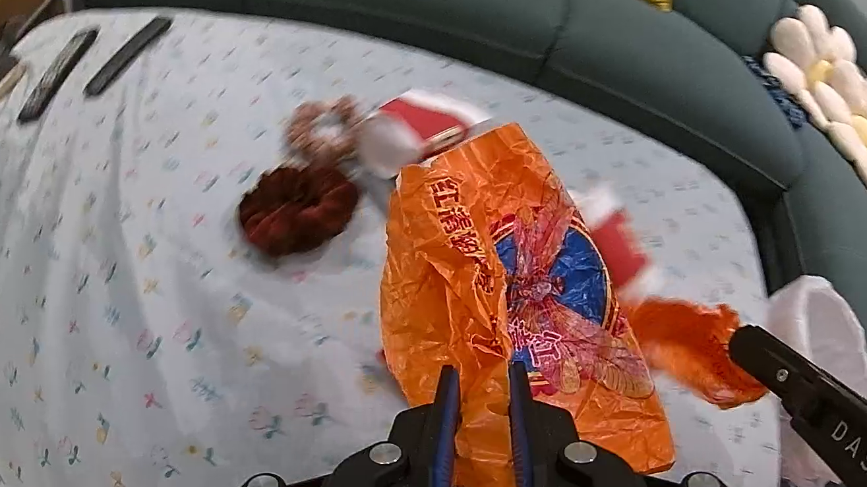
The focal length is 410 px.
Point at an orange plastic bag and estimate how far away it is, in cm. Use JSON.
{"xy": [489, 206], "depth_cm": 16.1}
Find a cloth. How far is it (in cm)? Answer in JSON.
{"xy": [142, 325], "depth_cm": 19.9}
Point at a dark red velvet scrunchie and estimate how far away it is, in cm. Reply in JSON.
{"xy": [295, 209], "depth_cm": 24.3}
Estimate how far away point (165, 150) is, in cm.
26.1
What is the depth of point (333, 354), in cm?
23.6
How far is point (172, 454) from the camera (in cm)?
17.2
